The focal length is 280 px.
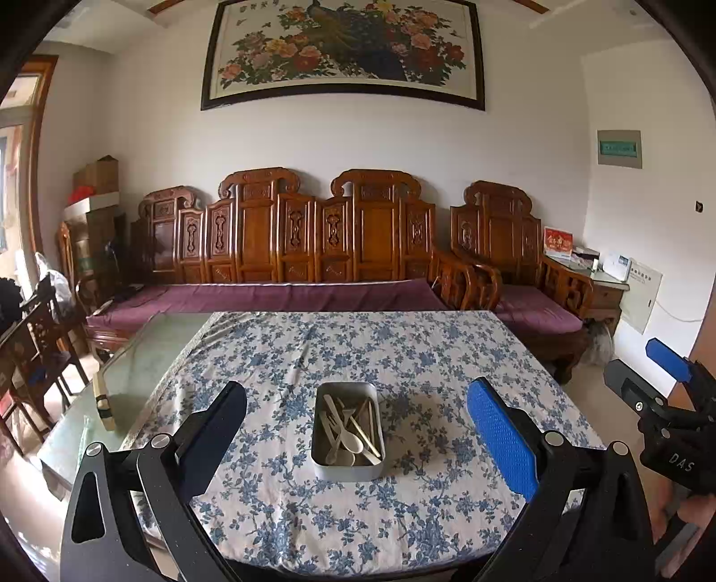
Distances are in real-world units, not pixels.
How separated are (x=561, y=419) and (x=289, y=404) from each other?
64.5 centimetres

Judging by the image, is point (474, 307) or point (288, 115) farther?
point (288, 115)

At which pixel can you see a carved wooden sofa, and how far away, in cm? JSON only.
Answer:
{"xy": [313, 251], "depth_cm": 155.2}

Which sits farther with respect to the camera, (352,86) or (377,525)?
(352,86)

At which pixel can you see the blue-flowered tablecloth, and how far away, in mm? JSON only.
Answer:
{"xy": [403, 349], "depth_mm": 772}

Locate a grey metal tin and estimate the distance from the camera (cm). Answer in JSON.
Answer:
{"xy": [348, 468], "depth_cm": 37.7}

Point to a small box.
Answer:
(102, 399)

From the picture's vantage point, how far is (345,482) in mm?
398

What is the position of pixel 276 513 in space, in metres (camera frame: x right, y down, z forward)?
(-0.129, 0.331, 0.330)

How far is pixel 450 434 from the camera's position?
1.615ft

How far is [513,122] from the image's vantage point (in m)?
1.33

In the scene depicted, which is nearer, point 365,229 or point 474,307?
point 474,307

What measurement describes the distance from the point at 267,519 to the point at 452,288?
1.18m

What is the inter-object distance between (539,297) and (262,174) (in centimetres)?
180.4

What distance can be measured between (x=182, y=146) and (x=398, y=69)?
1.46 meters

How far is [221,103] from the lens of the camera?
48.45 inches

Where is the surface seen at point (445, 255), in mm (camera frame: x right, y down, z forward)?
(451, -251, 1344)

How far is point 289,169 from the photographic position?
57.71 inches

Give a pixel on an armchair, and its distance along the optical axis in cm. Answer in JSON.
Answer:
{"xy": [515, 269], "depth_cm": 160.0}

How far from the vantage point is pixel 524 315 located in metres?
1.15

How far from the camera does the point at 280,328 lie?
0.87 m

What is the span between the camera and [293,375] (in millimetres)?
660
